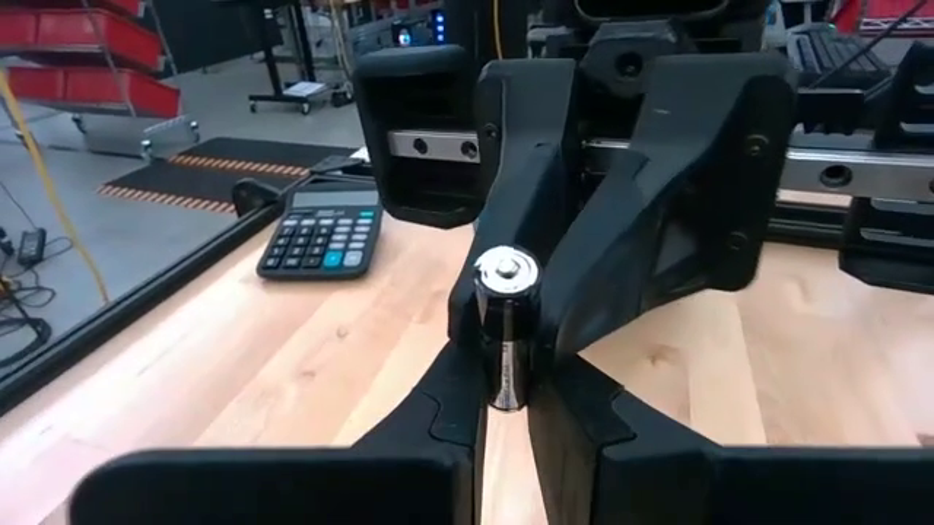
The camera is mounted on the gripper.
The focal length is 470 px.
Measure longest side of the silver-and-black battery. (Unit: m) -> 0.032
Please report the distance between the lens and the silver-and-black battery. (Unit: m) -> 0.085
